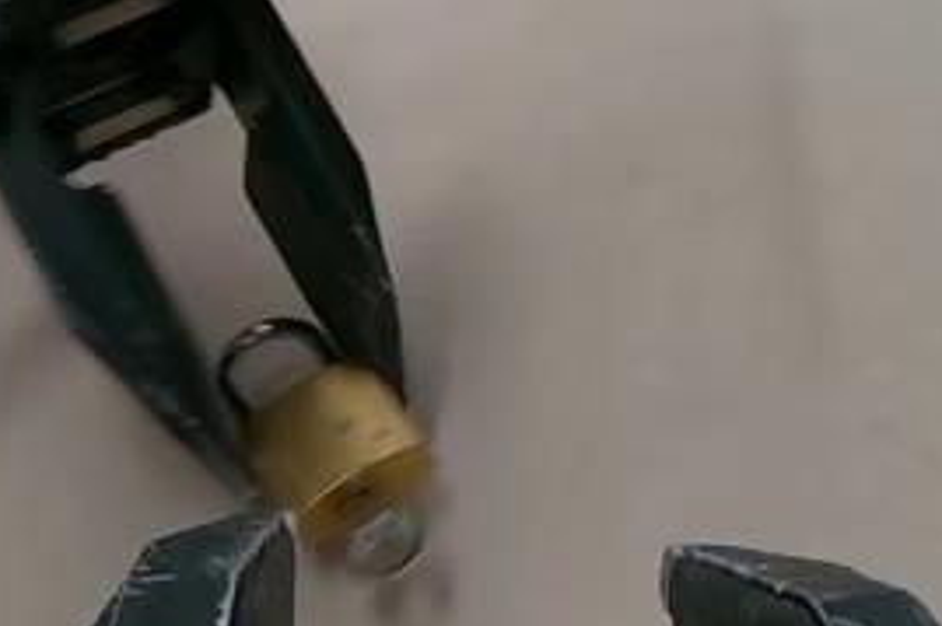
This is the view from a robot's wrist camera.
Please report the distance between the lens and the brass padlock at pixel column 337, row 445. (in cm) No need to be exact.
About 19 centimeters.
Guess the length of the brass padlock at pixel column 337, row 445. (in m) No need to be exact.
0.04 meters end to end.
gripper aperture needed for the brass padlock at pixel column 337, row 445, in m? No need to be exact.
Probably around 0.02 meters.
